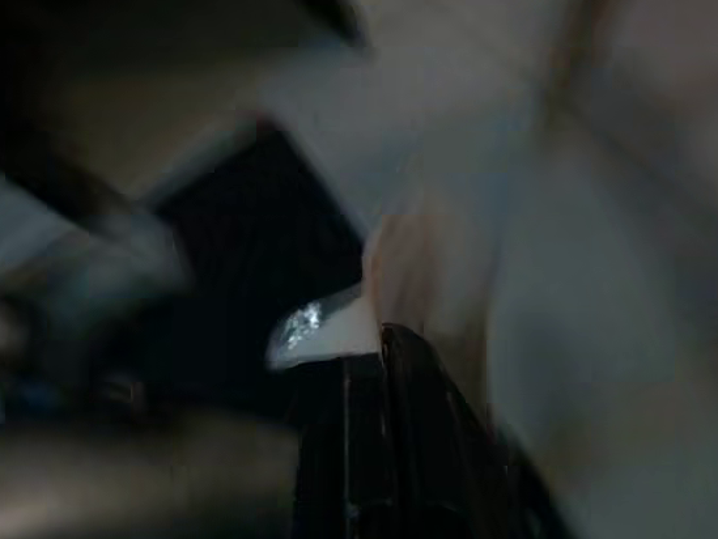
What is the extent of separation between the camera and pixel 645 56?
86.7cm

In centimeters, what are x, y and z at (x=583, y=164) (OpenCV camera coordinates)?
(36.8, -17.3, 88.2)

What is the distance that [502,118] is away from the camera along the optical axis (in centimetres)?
91.1

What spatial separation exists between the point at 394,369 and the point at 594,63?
95.2 centimetres

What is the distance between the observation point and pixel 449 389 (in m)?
0.087

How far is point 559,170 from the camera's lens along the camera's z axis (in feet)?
2.885

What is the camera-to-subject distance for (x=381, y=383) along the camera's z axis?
0.087 meters

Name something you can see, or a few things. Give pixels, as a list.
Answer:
- pale packet [321,330]

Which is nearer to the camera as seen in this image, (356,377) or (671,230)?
(356,377)

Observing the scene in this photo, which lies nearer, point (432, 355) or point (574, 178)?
point (432, 355)

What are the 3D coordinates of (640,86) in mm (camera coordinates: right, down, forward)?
(456, -297, 875)

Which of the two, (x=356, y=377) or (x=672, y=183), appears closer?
(x=356, y=377)

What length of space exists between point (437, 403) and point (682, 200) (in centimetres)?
96.0

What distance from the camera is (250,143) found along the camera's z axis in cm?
102.1

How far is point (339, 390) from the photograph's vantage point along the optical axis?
84 mm

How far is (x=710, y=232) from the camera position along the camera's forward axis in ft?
2.881

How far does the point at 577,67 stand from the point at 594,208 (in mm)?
241

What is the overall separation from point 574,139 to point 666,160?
0.486 feet
